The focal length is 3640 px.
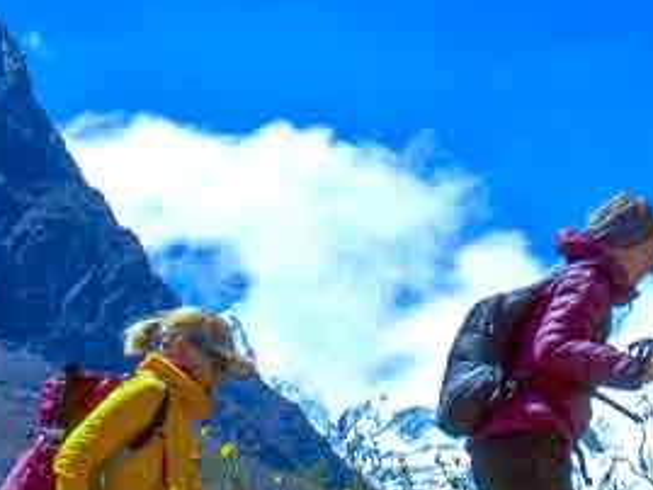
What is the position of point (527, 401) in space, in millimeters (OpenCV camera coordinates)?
(438, 341, 7956)

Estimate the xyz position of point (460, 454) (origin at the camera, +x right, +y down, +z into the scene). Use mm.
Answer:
(347, 548, 9533)

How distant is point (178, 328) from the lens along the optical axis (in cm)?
896

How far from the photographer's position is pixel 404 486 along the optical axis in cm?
1064

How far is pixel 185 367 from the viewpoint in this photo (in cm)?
897

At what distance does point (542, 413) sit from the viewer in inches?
312

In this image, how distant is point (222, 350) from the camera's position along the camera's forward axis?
355 inches

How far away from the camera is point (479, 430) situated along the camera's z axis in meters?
8.00

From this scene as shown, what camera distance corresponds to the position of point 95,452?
8787 mm

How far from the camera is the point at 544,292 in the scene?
26.5 ft

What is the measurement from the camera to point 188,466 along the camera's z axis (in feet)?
29.2
